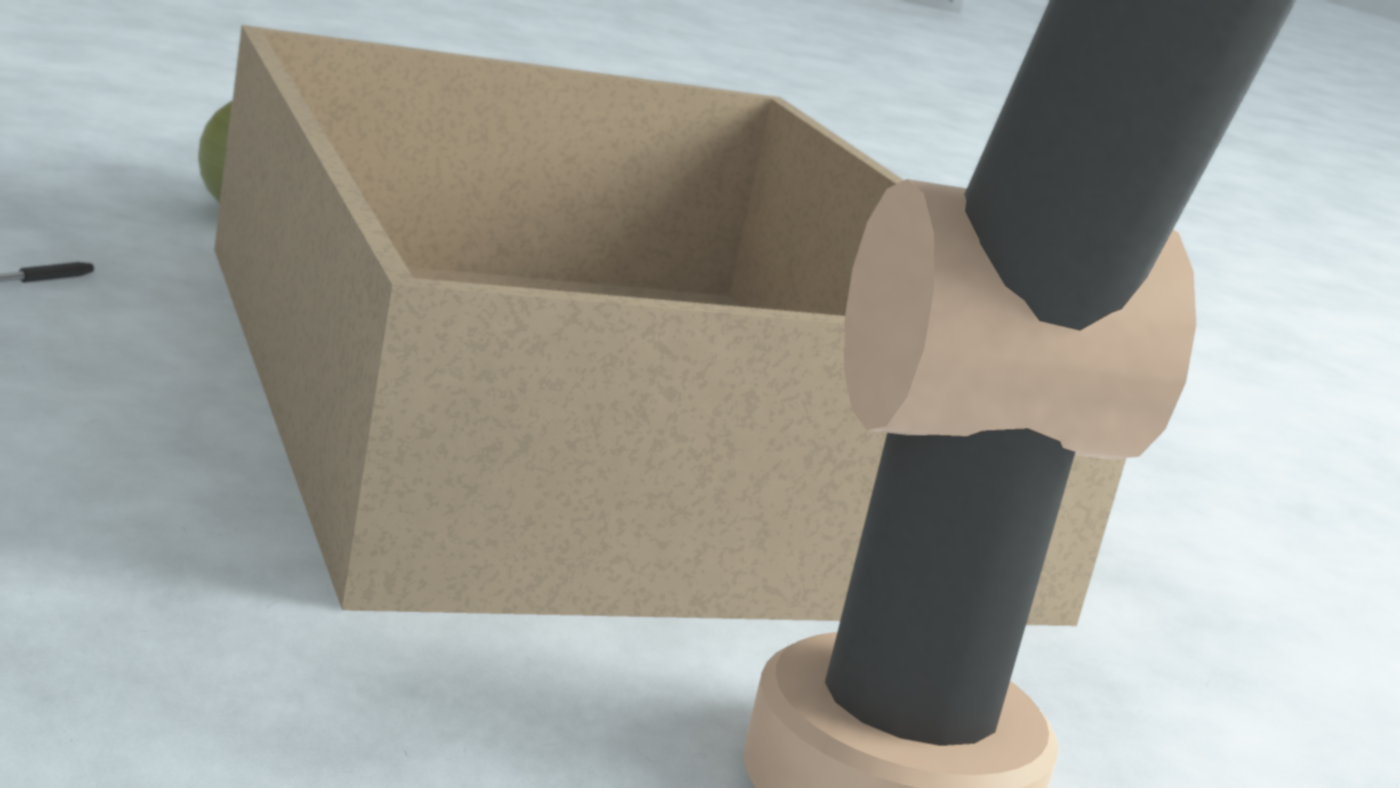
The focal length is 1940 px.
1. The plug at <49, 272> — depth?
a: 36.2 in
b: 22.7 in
a
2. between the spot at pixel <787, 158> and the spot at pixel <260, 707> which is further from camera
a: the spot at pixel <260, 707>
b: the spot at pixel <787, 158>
b
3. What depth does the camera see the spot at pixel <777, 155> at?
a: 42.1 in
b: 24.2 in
a
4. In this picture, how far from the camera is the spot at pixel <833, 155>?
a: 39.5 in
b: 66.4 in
a
